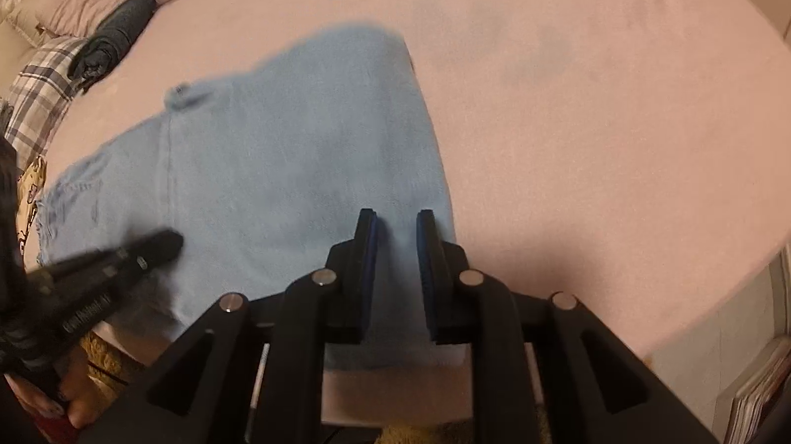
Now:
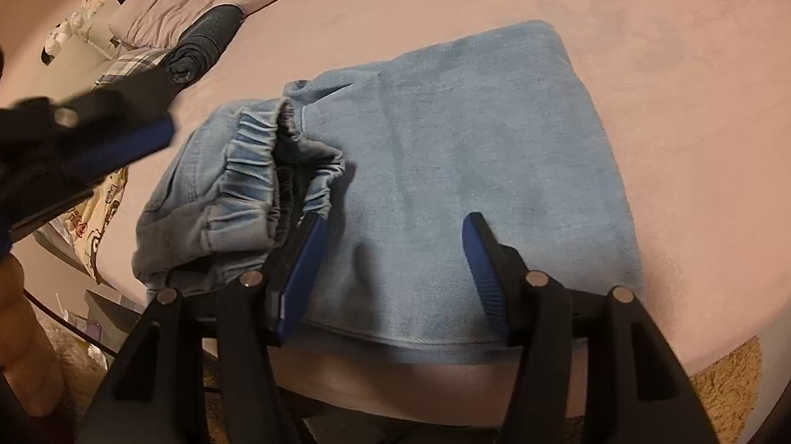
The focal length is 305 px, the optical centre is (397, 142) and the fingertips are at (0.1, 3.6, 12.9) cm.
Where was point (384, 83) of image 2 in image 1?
[237, 92]
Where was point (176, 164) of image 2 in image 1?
[70, 174]
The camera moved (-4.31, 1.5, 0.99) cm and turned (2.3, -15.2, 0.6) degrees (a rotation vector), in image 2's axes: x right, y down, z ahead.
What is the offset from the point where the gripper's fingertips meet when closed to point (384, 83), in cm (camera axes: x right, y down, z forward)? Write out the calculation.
Match in image 1: (237, 92)
Lens distortion: too large to triangulate
Estimated depth ≈ 18.8 cm
Right of the camera = (x − centre x) × depth / focal length = (384 − 397) × 18.8 / 305 = -0.8 cm
Down from the camera = (y − centre y) × depth / focal length = (83 − 142) × 18.8 / 305 = -3.6 cm
Offset = (right, down, depth) − fingertips = (-0.8, -3.6, 18.8) − (0.1, 3.6, 12.9) = (-0.9, -7.2, 5.9) cm
If I closed now, would that point be between the fingertips? no
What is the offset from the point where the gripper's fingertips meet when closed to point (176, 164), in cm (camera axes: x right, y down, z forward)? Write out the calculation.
Match in image 1: (70, 174)
Lens distortion: too large to triangulate
Estimated depth ≈ 14.0 cm
Right of the camera ≈ -12.6 cm
Down from the camera ≈ 1.2 cm
Offset = (right, down, depth) − fingertips = (-12.6, 1.2, 14.0) − (0.1, 3.6, 12.9) = (-12.7, -2.4, 1.1) cm
If I closed now, would that point be between the fingertips? no
